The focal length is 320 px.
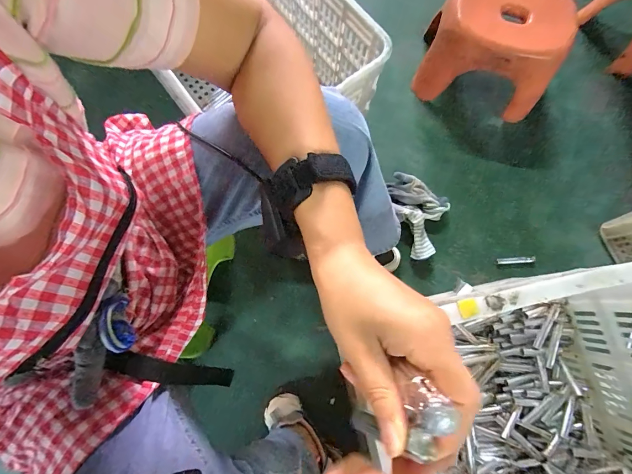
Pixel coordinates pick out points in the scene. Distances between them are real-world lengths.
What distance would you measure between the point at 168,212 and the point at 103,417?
0.23m

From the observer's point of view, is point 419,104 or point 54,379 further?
point 419,104

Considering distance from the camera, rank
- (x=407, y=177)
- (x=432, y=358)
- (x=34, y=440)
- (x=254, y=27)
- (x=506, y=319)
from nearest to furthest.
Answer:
1. (x=432, y=358)
2. (x=254, y=27)
3. (x=34, y=440)
4. (x=506, y=319)
5. (x=407, y=177)

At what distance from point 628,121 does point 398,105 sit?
57.1 centimetres

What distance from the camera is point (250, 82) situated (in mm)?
276

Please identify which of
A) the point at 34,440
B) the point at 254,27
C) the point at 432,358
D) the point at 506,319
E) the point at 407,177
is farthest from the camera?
the point at 407,177

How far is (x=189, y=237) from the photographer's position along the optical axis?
42.1 cm

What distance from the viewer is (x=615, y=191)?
79.3 cm

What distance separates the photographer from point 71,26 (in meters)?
0.18

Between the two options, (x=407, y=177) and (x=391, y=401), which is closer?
(x=391, y=401)

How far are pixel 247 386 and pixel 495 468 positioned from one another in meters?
0.50

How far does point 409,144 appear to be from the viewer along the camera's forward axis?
85.6 cm

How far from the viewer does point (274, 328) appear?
0.74m

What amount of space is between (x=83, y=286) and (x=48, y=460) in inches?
7.37

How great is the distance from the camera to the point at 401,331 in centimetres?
17.0

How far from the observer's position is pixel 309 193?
234 mm

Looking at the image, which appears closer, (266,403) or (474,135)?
(266,403)

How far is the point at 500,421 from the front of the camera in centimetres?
62.6

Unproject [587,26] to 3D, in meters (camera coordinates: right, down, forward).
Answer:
(0.714, -0.554, 0.854)

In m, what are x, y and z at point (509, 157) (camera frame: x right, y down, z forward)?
(0.505, -0.207, 0.849)

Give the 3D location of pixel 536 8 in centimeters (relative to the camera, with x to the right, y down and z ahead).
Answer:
(46.3, -48.2, 68.3)

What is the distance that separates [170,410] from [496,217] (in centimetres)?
79.5

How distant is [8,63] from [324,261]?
20.6 cm
